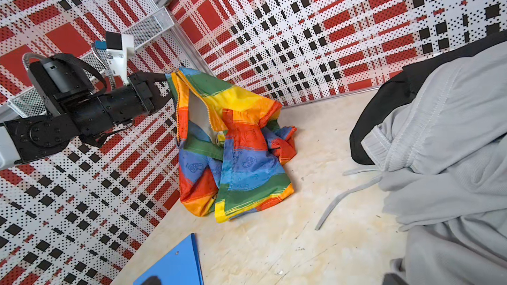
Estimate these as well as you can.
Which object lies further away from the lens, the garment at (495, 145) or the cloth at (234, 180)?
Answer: That would be the cloth.
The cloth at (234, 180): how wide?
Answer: roughly 26.7 cm
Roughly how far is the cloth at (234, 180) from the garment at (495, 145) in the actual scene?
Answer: 42.2 cm
